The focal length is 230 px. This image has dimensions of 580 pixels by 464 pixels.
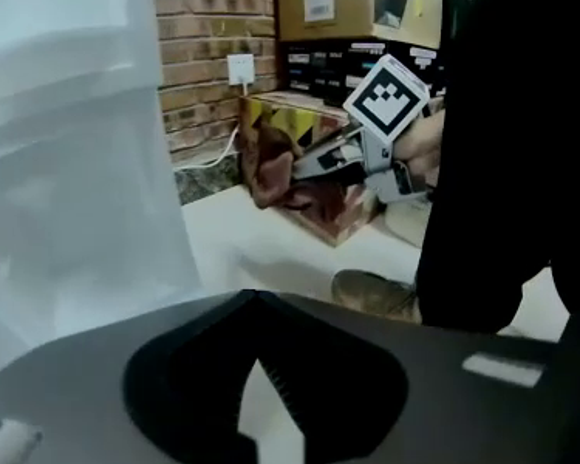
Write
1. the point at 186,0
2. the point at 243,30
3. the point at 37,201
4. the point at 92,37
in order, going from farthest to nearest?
1. the point at 243,30
2. the point at 186,0
3. the point at 37,201
4. the point at 92,37

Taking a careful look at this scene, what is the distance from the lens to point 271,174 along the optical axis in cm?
31.7

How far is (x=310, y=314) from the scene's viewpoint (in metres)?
0.09

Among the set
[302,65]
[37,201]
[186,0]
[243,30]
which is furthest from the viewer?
[302,65]

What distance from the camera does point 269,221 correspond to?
0.65m

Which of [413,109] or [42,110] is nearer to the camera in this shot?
[42,110]

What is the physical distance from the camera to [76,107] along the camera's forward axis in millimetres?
129

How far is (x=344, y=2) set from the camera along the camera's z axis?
383mm

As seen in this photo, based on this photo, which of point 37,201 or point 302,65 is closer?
point 37,201

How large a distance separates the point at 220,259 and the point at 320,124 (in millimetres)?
375

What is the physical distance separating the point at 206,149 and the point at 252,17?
0.43 meters

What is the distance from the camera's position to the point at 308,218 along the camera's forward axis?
0.60m

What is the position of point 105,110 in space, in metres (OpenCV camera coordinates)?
(-0.166, -0.103, 0.151)

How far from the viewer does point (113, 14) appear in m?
0.11

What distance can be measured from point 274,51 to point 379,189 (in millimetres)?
618

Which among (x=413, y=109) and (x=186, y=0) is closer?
(x=413, y=109)

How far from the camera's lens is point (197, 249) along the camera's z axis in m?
0.55

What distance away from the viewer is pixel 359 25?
1.309 feet

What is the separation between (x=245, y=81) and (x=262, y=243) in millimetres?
480

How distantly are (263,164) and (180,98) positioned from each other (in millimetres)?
395

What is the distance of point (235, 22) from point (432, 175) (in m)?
0.63

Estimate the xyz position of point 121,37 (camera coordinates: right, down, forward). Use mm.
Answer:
(-132, -149, 114)

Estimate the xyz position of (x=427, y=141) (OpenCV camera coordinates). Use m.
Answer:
(0.155, -0.092, 0.231)
